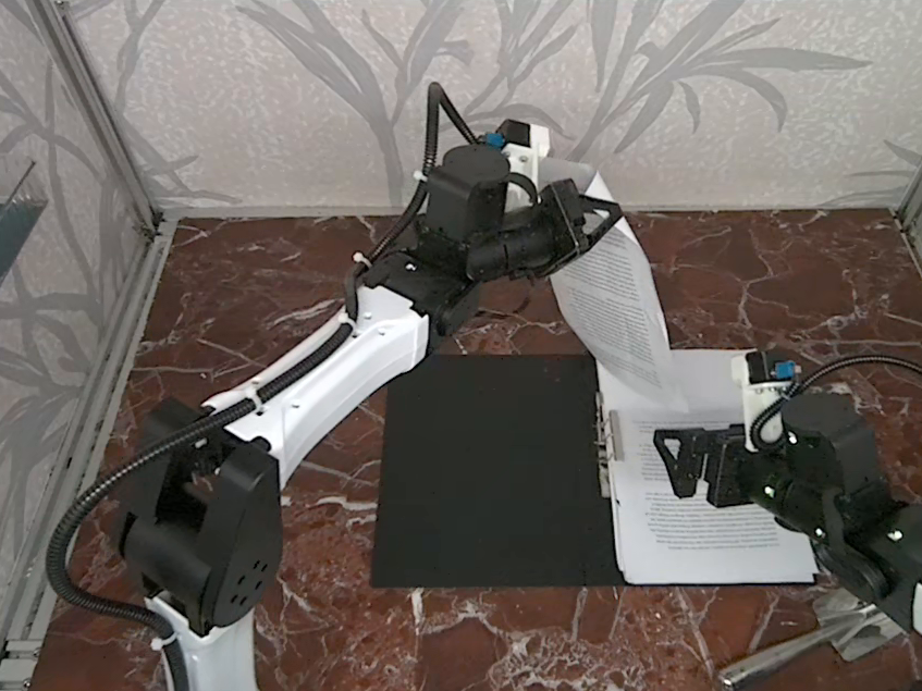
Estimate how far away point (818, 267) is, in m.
1.183
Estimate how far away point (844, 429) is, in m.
0.615
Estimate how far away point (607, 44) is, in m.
1.062
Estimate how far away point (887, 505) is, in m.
0.642
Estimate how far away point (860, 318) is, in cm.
112.2
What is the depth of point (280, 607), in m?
0.866
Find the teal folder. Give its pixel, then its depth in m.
(537, 510), 0.930 m
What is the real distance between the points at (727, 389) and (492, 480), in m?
0.329
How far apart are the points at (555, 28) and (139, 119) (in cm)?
59.5
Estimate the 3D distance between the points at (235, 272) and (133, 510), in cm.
69.4
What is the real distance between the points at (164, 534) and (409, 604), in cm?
42.7
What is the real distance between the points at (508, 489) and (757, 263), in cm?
51.4
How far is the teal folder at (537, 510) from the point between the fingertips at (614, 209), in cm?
36.7
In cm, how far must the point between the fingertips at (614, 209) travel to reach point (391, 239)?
24.5
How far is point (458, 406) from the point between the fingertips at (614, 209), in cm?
35.2
